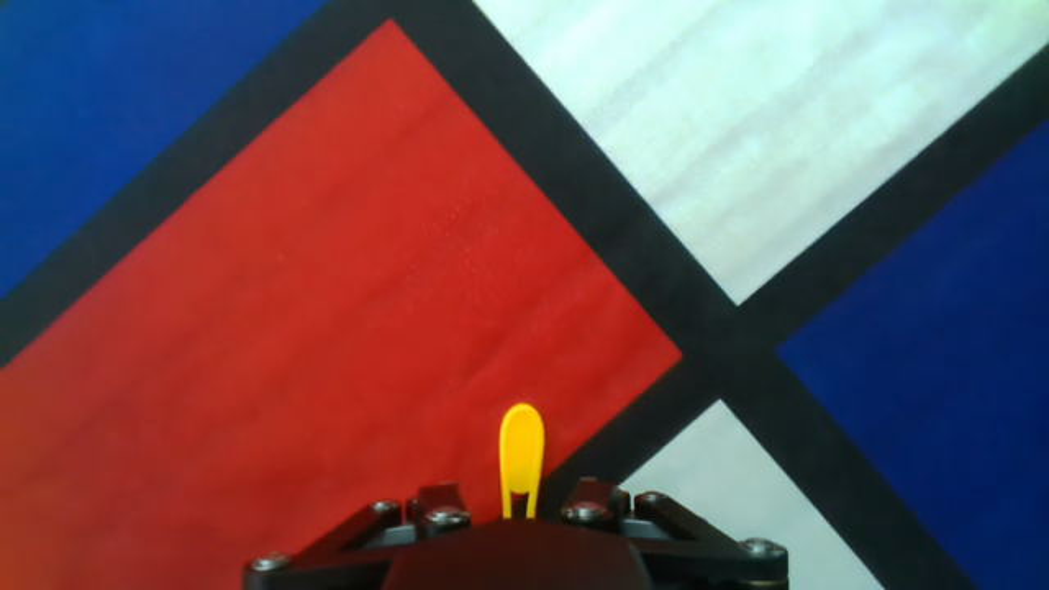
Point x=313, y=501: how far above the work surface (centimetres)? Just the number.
0.0
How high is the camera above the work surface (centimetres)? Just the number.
28.0
